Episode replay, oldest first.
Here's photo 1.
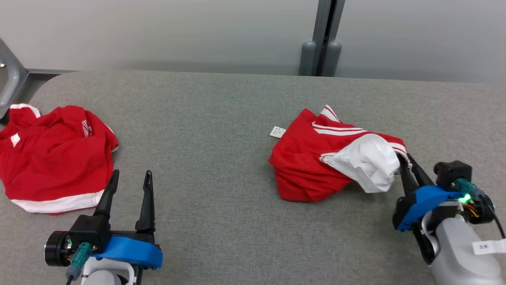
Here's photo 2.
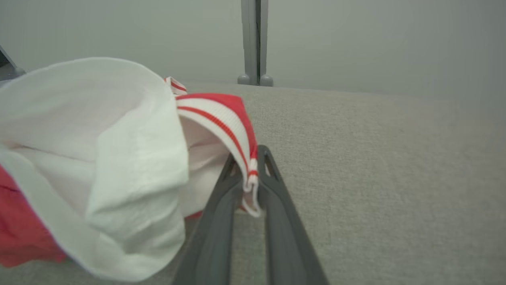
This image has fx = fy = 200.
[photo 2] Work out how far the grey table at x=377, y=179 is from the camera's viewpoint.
17.2 centimetres
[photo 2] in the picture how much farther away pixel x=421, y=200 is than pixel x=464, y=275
3.9 centimetres
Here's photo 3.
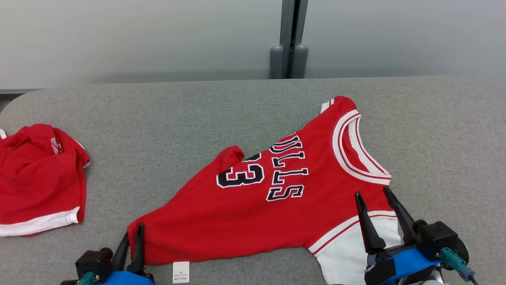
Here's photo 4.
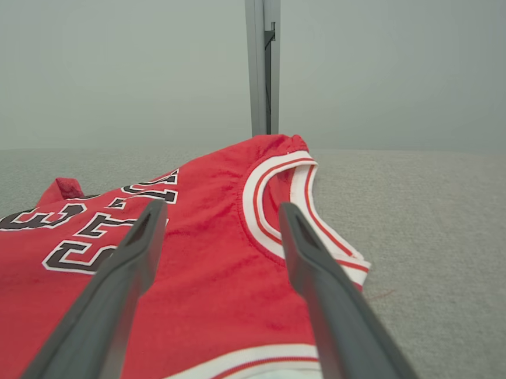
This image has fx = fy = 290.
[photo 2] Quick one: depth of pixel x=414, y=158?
19.0 centimetres
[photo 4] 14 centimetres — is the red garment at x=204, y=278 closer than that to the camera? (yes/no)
no
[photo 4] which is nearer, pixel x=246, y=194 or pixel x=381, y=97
pixel x=246, y=194
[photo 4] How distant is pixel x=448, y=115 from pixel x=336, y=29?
28.5 centimetres
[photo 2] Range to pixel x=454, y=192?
16.1 centimetres
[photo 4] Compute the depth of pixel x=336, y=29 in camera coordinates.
55.2 centimetres
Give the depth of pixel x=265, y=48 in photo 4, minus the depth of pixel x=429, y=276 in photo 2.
48.0 centimetres
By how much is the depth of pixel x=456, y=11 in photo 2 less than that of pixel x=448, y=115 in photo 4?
21.9 centimetres
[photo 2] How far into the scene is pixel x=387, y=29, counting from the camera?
43.8 centimetres
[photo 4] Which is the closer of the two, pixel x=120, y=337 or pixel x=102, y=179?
pixel x=120, y=337
